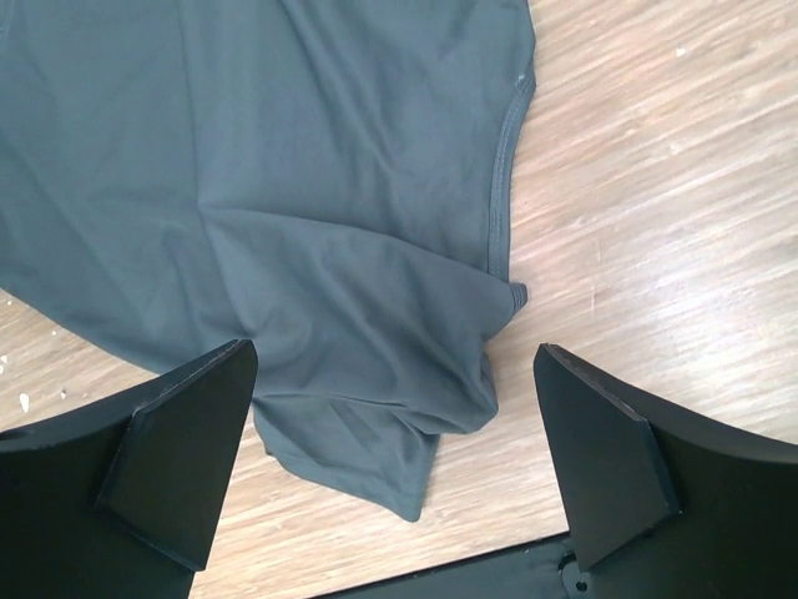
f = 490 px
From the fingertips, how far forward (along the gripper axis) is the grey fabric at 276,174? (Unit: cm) 21.6 cm forward.
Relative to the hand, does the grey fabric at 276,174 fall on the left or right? Left, I think.
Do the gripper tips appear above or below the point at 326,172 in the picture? The gripper tips appear below the point at 326,172 in the picture.
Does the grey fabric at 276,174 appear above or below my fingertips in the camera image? In the camera image, the grey fabric at 276,174 is above the fingertips.
